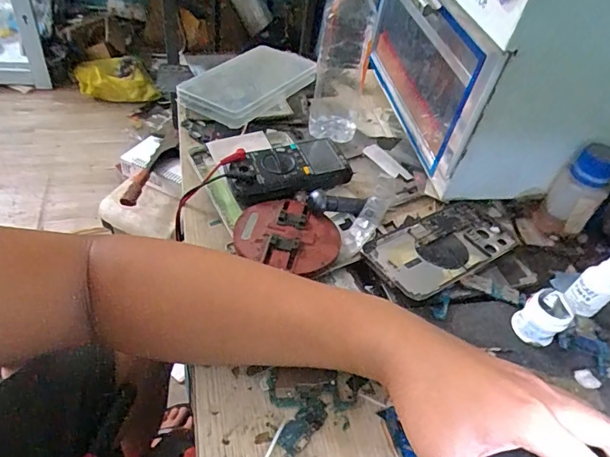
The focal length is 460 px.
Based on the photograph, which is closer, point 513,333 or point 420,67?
point 513,333

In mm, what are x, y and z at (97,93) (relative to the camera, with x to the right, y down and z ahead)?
(-833, -542, 1828)

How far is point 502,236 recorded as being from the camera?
1.523 ft

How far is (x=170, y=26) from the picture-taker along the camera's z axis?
1.961 meters

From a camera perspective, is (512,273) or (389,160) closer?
(512,273)

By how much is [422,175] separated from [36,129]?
61.62 inches

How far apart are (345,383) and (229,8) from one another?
1831 mm

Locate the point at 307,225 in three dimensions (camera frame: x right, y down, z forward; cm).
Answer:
(0.2, -0.2, 42.6)

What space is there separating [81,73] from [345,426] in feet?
6.348

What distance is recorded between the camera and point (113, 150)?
5.111ft

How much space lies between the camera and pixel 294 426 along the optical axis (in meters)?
0.331

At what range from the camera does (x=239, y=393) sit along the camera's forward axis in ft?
1.121

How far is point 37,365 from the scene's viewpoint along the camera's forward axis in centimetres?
50.0

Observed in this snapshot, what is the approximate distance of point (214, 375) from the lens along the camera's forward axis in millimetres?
350

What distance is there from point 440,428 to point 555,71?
1.043ft

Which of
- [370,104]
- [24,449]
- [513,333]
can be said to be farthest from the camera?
[370,104]

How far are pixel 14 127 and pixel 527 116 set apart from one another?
176.3 cm

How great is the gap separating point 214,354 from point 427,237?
0.234 metres

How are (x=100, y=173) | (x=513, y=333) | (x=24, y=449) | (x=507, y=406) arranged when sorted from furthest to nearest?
(x=100, y=173), (x=24, y=449), (x=513, y=333), (x=507, y=406)

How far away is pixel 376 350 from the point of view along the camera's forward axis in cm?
30.2

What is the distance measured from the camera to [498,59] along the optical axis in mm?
379

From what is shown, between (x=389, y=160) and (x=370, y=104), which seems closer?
(x=389, y=160)

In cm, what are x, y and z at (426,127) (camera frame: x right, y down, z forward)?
(15.5, -13.0, 58.4)
